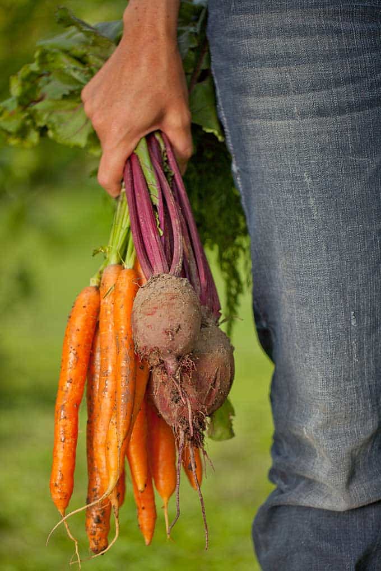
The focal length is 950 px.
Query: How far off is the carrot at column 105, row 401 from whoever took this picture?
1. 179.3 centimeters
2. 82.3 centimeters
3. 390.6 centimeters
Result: 2.
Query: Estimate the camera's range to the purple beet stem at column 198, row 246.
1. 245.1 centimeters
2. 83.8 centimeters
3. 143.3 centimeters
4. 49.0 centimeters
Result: 2.
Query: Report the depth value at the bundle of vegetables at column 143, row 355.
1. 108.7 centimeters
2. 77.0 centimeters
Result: 2.
